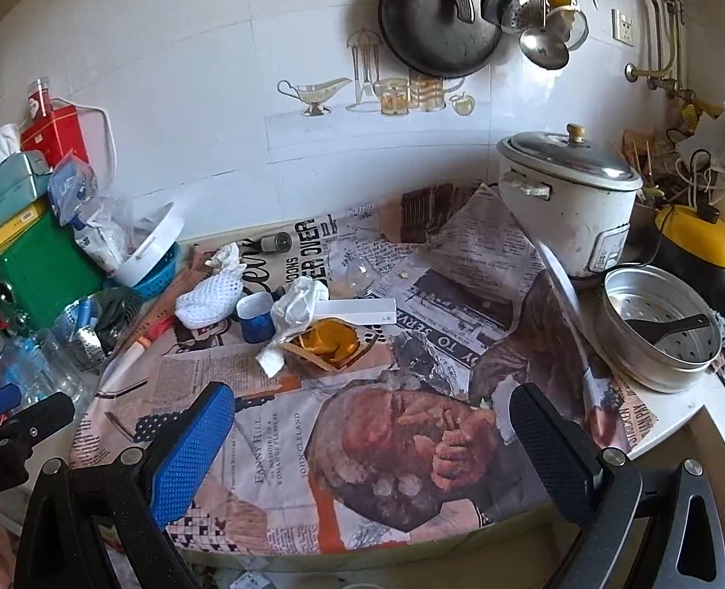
Query: When you look at this picture and think about how far things are from the camera, which would you say is nearer, pixel <506, 511> or pixel <285, 85>? Tell me briefly.
Result: Pixel <506, 511> is nearer.
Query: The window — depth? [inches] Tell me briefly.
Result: I can't find the window in this picture.
Query: At which pixel can you see a crumpled white tissue, and how far away, in inches?
Result: <295, 304>, 16.1 inches
Query: At which pixel can you see a rice cooker, and how far away, in inches?
Result: <566, 208>, 14.4 inches
